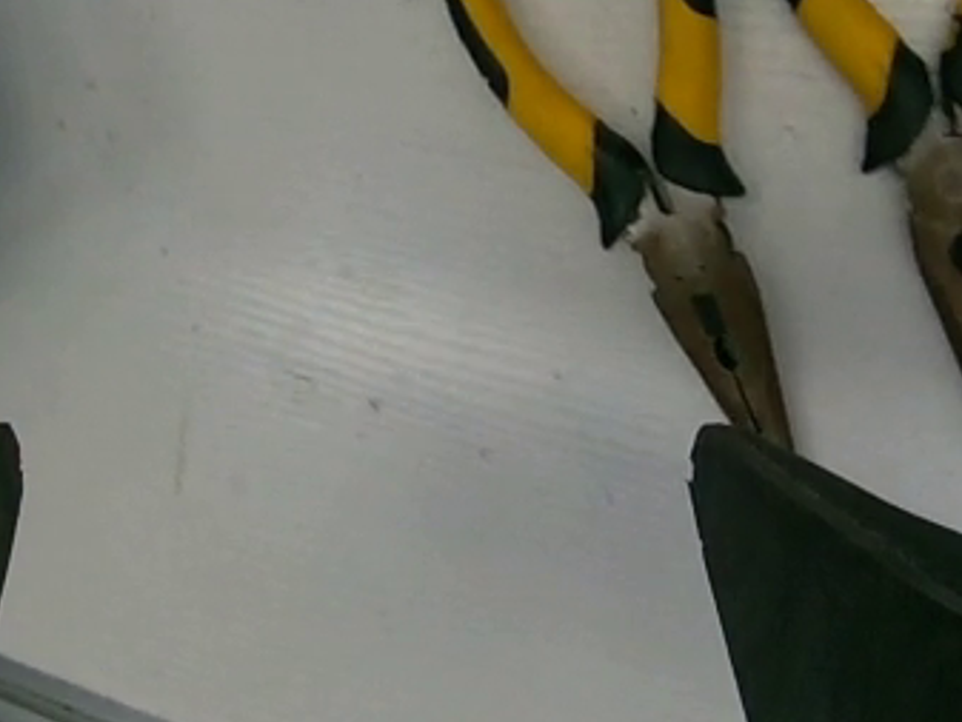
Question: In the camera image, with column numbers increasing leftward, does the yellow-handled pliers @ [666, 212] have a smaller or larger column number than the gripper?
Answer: smaller

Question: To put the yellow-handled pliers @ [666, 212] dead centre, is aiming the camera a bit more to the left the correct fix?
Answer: no

